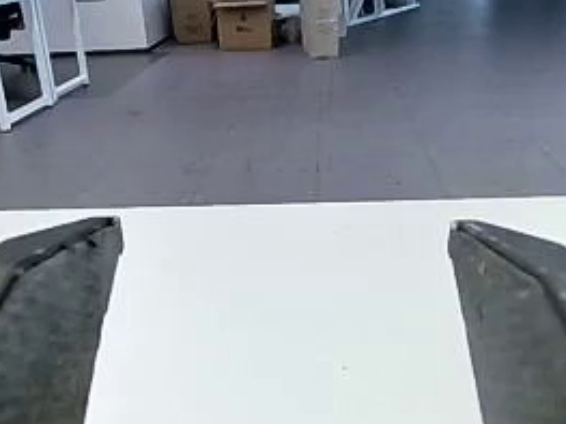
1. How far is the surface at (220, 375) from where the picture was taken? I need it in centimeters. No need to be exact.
31
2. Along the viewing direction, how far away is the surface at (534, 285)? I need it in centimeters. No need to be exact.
7
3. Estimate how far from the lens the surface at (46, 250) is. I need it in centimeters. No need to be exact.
8
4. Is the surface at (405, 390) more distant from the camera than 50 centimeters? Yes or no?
no
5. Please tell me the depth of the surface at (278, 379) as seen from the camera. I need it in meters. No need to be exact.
0.31
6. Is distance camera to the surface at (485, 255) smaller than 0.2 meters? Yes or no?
yes
